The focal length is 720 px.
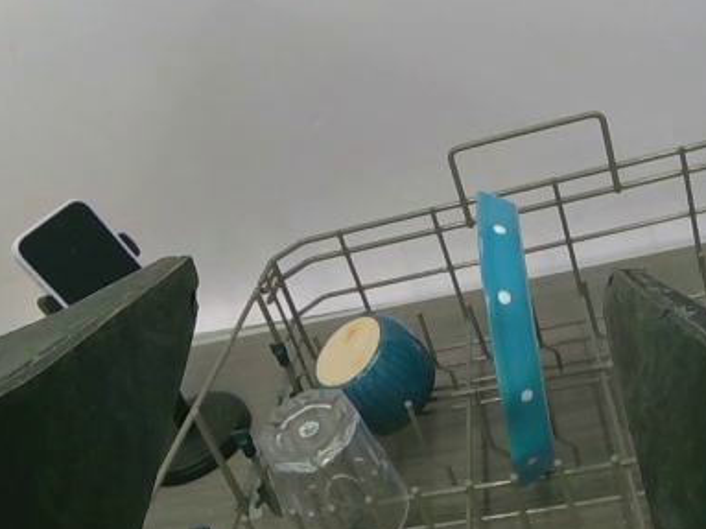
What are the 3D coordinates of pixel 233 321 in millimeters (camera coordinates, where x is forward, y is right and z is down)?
(920, -147, 69)

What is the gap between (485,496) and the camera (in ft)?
1.737

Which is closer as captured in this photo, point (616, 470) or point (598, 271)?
point (616, 470)

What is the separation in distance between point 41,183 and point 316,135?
0.336m

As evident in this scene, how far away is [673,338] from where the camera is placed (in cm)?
10.9

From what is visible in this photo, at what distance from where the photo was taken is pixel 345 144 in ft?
2.522

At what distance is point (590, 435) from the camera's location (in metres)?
0.549

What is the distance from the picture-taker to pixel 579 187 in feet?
2.440

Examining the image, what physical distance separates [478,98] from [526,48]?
0.227 ft

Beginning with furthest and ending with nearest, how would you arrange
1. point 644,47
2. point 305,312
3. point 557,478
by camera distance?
point 305,312, point 644,47, point 557,478

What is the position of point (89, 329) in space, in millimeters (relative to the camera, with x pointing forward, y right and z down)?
(109, -38, 9)

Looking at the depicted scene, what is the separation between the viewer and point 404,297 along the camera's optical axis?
0.819 metres

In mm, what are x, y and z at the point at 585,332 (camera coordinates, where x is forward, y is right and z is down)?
(656, 214, 62)

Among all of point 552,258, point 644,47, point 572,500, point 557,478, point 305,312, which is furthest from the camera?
point 305,312

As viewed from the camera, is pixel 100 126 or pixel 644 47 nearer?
pixel 644 47

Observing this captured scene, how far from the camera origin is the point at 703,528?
0.100m

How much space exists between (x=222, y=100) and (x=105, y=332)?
0.688 m

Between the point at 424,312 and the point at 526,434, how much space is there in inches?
14.32

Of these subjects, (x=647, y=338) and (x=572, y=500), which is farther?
(x=572, y=500)

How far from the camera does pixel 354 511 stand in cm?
46.8

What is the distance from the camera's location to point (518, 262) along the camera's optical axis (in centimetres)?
41.6

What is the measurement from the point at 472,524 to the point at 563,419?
0.391ft

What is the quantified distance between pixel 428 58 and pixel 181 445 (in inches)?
17.20
